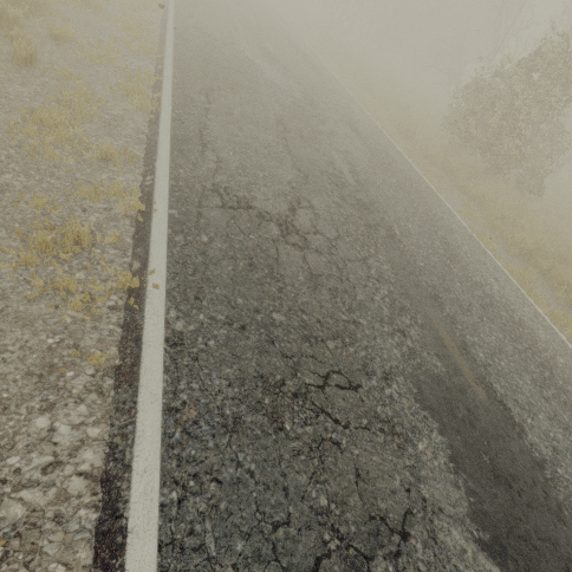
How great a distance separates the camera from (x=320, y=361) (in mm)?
3779

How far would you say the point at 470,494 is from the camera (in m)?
3.20

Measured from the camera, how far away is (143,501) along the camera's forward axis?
7.93 ft

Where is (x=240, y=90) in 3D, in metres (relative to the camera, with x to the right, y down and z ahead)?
(-1.05, -4.73, 9.48)

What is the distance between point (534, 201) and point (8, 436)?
60.9ft

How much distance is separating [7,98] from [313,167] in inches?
188

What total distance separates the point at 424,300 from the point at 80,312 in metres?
4.30

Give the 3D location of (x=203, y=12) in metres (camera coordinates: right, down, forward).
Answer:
(-3.02, -10.31, 14.97)

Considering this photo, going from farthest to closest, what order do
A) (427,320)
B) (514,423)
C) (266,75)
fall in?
(266,75), (427,320), (514,423)

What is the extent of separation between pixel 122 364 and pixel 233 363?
35.0 inches

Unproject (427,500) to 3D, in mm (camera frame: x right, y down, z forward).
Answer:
(1187, 1793, 3011)

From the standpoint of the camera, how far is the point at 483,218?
36.2ft

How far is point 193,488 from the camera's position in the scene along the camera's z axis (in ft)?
8.37

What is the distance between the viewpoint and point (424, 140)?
54.0 ft

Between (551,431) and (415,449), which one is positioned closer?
(415,449)

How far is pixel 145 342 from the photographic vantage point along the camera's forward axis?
3.30m

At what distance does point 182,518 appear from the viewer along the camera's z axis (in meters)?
2.41

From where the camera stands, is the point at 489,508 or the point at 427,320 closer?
the point at 489,508

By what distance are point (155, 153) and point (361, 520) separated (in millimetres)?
5378

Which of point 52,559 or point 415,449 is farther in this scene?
point 415,449

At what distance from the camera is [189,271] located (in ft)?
13.5

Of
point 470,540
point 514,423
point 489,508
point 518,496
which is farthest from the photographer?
point 514,423

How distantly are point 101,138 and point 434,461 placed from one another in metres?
5.95
